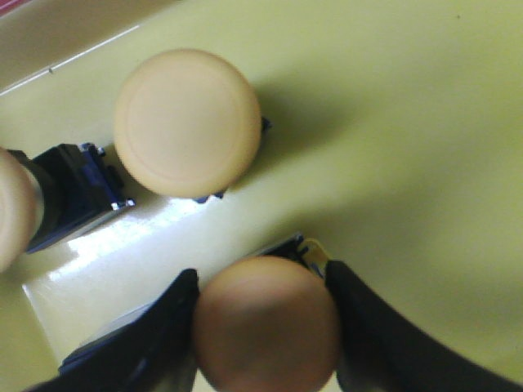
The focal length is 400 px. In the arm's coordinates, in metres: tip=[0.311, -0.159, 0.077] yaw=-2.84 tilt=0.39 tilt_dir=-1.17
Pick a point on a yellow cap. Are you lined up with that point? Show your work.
Yellow cap: pixel (188, 116)
Going straight down, the gripper lands at: (269, 296)
Error right in the image: about -0.019 m
Error up in the image: about 0.050 m
Image right, in the arm's axes = (cos(yaw), sin(yaw)) = (cos(-2.84), sin(-2.84)) = (-0.955, -0.297)
Image up, in the arm's axes = (-sin(yaw), cos(yaw)) = (0.297, -0.955)
Move = error right * image right + error up * image up = -0.019 * (-0.955, -0.297) + 0.050 * (0.297, -0.955) = (0.033, -0.042) m
Target = tip + move = (0.311, -0.159) + (0.033, -0.042) = (0.344, -0.201) m
Length of the move = sqrt(0.033^2 + (-0.042)^2) = 0.053 m
Lined up (within 0.02 m)? 0.053 >= 0.02, so no
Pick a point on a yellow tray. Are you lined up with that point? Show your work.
Yellow tray: pixel (389, 159)
Going straight down, the gripper lands at: (269, 296)
Error right in the image: about 0.051 m
Error up in the image: about 0.045 m
Image right, in the arm's axes = (cos(yaw), sin(yaw)) = (cos(-2.84), sin(-2.84)) = (-0.955, -0.297)
Image up, in the arm's axes = (-sin(yaw), cos(yaw)) = (0.297, -0.955)
Move = error right * image right + error up * image up = 0.051 * (-0.955, -0.297) + 0.045 * (0.297, -0.955) = (-0.035, -0.058) m
Target = tip + move = (0.311, -0.159) + (-0.035, -0.058) = (0.276, -0.217) m
Length of the move = sqrt((-0.035)^2 + (-0.058)^2) = 0.068 m
Lined up (within 0.02 m)? 0.068 >= 0.02, so no
